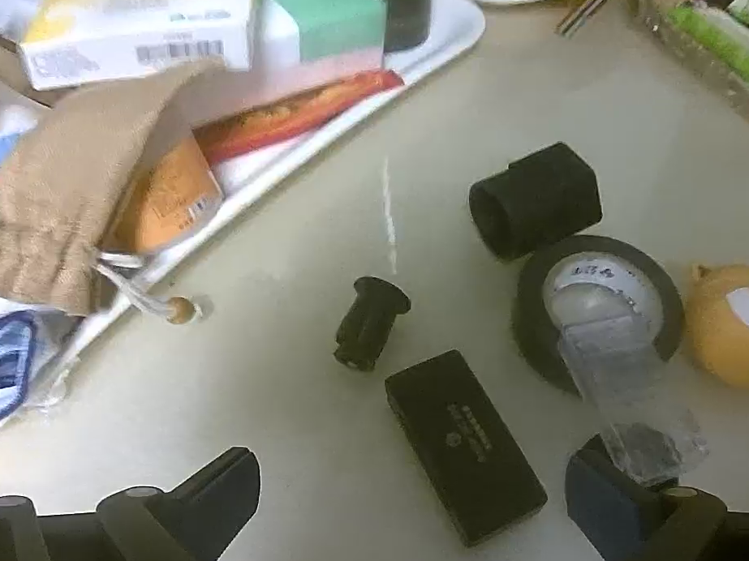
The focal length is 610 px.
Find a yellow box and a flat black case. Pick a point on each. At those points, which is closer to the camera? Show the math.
Yellow box: pixel (151, 1), depth: about 23.2 cm
Flat black case: pixel (464, 445), depth: about 20.7 cm
Depths: 20.7 < 23.2
Closer to the camera: flat black case
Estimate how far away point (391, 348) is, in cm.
24.8
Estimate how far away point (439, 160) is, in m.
0.31
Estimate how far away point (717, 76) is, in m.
0.36
